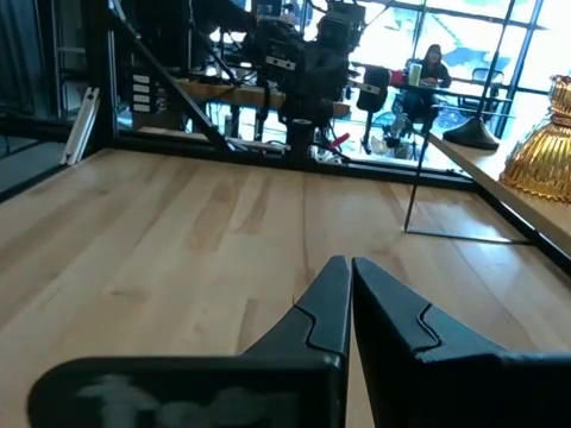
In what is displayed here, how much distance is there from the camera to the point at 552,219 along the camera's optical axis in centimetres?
24.5

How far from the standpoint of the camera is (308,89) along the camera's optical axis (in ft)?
1.882

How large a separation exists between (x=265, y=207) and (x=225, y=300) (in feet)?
0.759

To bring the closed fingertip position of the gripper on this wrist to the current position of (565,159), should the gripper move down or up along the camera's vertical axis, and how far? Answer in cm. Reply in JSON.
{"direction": "up", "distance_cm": 6.1}

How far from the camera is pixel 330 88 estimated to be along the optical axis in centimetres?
55.8

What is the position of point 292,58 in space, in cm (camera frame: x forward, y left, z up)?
(58.3, -1.1, 23.4)

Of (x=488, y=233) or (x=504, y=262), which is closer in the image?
(x=504, y=262)

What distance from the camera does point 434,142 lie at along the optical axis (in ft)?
1.545

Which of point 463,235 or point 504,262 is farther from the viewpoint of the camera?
point 463,235

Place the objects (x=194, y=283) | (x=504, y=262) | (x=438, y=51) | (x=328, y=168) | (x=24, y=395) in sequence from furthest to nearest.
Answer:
(x=438, y=51) → (x=328, y=168) → (x=504, y=262) → (x=194, y=283) → (x=24, y=395)

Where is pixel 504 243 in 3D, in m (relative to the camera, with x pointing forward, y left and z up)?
(0.551, -0.330, -0.044)

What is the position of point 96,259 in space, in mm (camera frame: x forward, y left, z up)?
(418, 193, -47)

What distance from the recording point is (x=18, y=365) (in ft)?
0.948

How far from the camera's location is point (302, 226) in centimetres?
53.9

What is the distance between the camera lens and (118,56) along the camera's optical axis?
711 mm

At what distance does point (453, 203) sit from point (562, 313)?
0.309 metres

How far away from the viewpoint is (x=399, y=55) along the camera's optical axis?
4399mm

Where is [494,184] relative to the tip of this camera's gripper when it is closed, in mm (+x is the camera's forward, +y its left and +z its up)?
(211, -160, 43)

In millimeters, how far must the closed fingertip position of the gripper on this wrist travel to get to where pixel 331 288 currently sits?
27

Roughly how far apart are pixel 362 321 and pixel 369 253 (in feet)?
1.323

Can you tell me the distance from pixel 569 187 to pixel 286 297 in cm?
26.6

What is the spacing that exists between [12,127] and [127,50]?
285 mm

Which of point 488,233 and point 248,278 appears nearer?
point 248,278

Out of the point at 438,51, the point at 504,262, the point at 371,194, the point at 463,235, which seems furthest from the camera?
the point at 438,51

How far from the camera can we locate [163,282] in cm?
39.3

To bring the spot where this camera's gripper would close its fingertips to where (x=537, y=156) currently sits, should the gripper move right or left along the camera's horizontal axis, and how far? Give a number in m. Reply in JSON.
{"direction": "right", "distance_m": 0.184}

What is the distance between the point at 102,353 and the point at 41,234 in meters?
0.217
